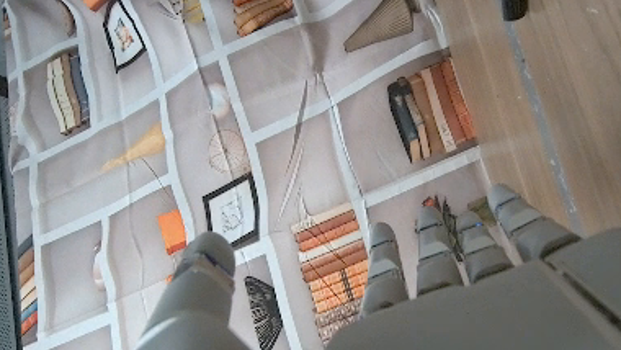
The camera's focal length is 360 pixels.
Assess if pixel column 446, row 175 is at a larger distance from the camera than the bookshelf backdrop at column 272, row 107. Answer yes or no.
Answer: no
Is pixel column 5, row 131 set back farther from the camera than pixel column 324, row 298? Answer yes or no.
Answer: yes
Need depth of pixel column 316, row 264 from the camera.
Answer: 55.3 cm
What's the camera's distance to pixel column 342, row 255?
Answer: 54.1 cm
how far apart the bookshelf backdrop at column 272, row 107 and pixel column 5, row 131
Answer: 142.6 cm
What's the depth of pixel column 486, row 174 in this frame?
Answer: 48.7 cm
